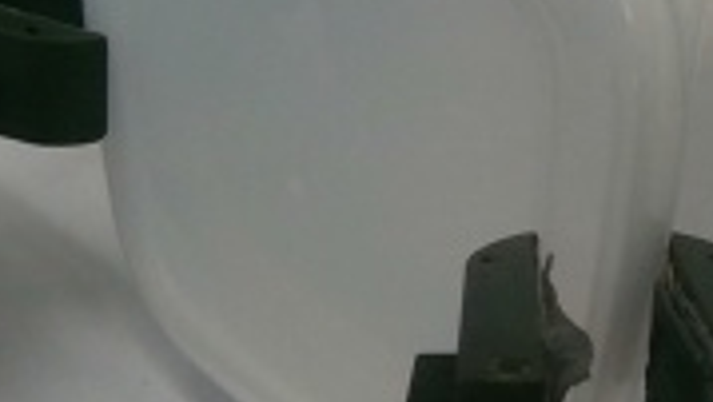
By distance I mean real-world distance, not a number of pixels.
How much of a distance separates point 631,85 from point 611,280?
0.074ft

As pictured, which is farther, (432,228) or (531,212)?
(432,228)

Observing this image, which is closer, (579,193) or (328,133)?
(579,193)

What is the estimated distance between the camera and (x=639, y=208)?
3.61 inches

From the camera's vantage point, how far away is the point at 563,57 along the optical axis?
0.093 meters

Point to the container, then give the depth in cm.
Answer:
(360, 97), 13.2 cm

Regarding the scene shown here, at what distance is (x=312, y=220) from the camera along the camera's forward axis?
0.525 feet

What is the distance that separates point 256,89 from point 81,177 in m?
0.156

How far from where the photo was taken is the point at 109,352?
0.249 m

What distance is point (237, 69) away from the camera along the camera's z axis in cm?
16.2

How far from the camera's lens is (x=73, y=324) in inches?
10.28

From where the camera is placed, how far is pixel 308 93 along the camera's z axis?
0.477 feet

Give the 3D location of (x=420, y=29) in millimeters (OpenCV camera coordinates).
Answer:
(9, -22, 114)

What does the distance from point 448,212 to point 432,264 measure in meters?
0.012

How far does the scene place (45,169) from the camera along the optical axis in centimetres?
30.8

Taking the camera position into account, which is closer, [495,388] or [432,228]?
[495,388]

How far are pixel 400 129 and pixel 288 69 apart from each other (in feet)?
0.097

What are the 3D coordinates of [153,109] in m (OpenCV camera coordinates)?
(-0.039, -0.018, 0.185)
